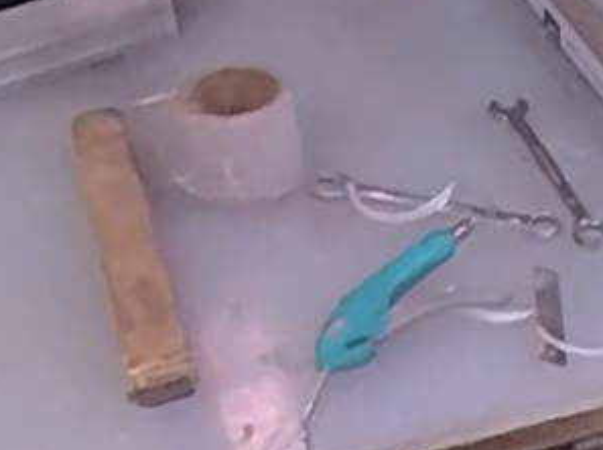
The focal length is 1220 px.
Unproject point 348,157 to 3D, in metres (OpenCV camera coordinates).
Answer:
(0.048, -0.070, 1.264)

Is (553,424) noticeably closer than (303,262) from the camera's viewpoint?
Yes

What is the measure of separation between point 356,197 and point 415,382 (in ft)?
0.742

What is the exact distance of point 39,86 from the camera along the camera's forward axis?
121.1 centimetres

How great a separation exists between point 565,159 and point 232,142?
0.267 metres

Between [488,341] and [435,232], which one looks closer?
[488,341]

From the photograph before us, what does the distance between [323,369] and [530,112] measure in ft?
1.154

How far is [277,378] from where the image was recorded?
2.705 ft

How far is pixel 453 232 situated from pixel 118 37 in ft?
1.559

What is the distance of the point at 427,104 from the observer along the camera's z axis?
129.5 centimetres

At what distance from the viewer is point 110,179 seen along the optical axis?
1040 mm

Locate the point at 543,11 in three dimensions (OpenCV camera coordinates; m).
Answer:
(0.236, -0.209, 1.197)

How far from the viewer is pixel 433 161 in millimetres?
1278

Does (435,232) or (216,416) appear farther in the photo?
(435,232)

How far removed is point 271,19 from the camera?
4.193 ft

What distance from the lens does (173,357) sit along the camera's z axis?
2.717 feet

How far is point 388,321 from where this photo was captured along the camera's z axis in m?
0.839

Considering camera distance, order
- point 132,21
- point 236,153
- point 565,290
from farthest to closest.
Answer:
1. point 132,21
2. point 236,153
3. point 565,290

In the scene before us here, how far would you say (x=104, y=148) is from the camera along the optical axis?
1.047 m

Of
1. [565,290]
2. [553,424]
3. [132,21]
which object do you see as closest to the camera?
[553,424]

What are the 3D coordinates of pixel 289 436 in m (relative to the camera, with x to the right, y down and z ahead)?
(-0.008, 0.134, 0.767)

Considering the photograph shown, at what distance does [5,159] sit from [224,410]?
550 mm

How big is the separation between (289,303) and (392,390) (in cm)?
14.3
